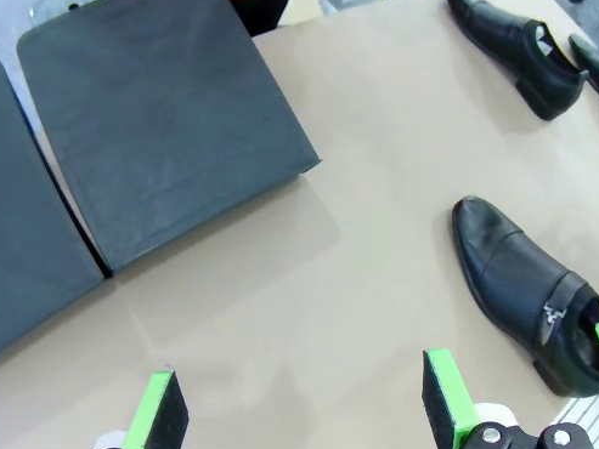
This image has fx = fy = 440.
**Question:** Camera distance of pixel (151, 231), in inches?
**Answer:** Its depth is about 14.0 in.

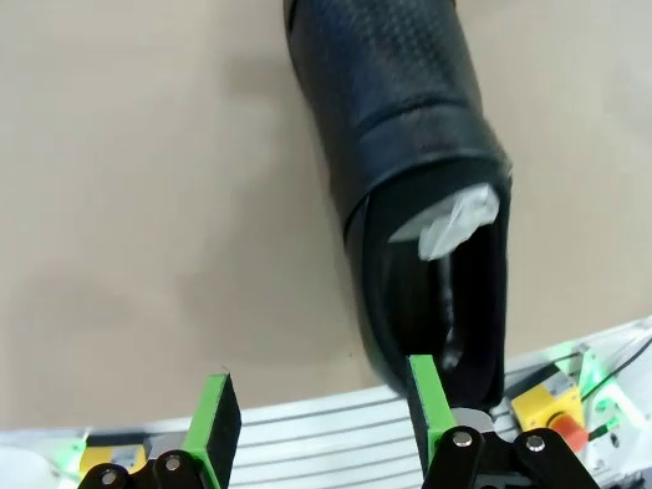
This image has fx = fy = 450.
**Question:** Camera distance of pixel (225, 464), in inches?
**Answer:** Its depth is about 4.4 in.

